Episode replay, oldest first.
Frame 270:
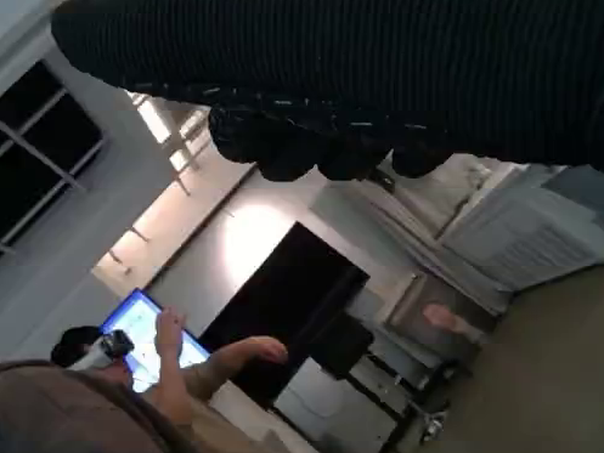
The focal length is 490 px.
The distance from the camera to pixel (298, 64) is 6.7 centimeters.
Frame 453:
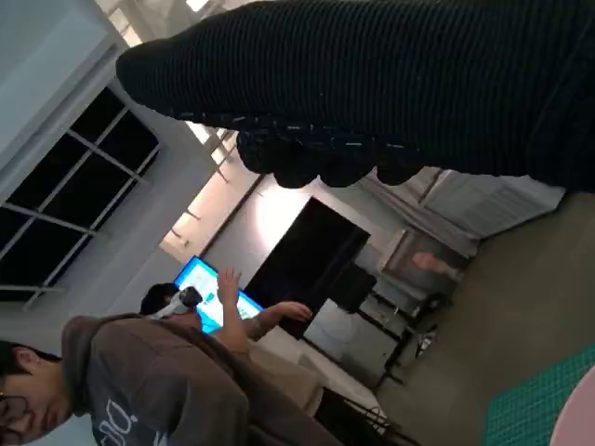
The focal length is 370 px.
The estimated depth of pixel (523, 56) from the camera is 5.5 centimeters.
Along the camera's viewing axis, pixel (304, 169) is 12.0 centimeters out.
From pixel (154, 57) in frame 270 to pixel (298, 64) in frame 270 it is 2.5 centimeters.
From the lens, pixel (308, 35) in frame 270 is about 6.5 centimeters away.
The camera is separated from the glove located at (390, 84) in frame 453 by 6.6 centimeters.
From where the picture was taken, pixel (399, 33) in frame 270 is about 6.1 centimeters away.
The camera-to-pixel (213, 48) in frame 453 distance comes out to 7.8 centimeters.
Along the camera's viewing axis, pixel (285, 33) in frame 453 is 7.2 centimeters out.
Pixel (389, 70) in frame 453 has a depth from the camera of 6.5 centimeters.
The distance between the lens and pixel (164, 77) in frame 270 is 7.8 centimeters.
